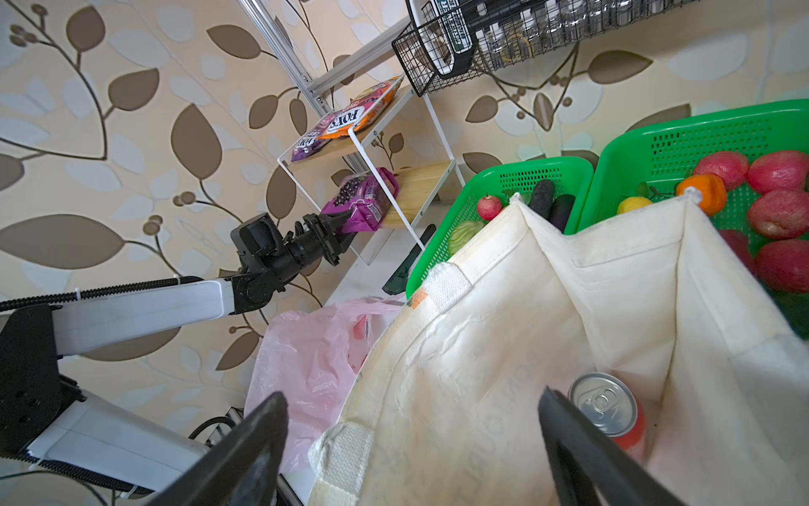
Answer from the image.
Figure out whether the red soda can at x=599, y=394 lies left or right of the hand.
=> right
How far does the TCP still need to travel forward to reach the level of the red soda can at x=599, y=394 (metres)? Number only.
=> 0.119
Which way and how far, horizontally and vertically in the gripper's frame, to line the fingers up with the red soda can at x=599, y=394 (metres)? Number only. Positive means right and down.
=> (0.179, 0.154)
